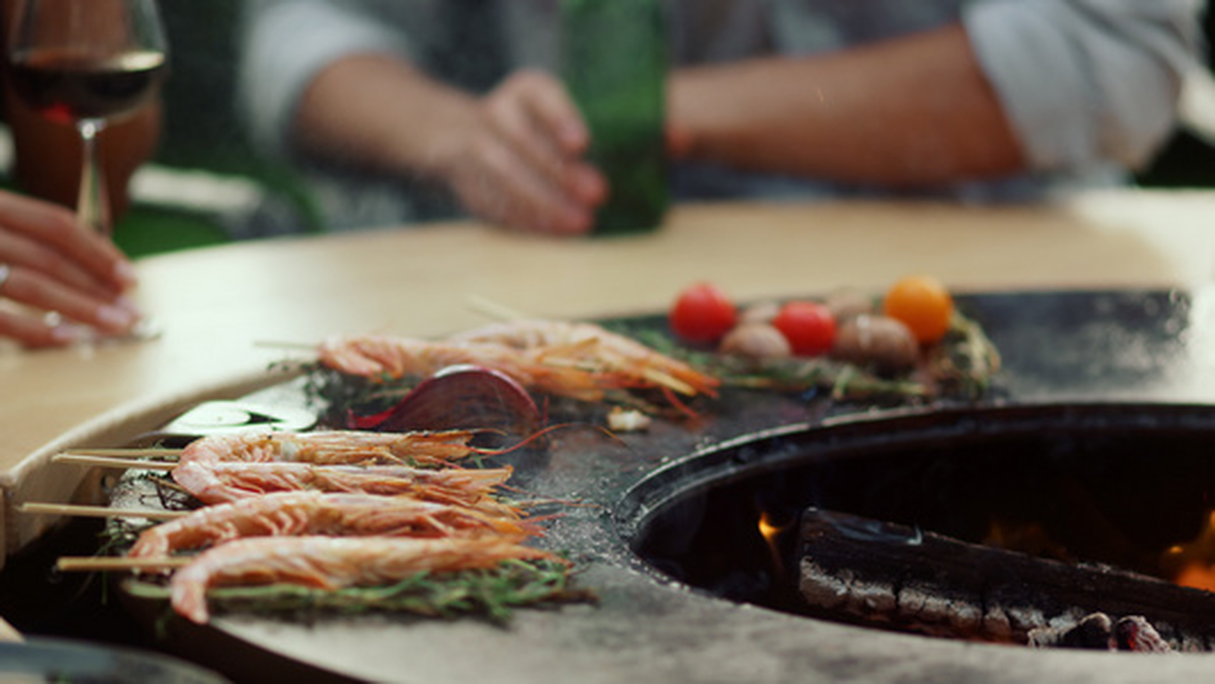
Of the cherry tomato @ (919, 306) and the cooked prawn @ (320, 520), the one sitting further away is the cherry tomato.
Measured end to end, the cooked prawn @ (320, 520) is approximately 13.5 centimeters.
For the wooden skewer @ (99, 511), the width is 0.3 centimeters.
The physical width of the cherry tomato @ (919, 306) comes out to 2.6 centimeters.
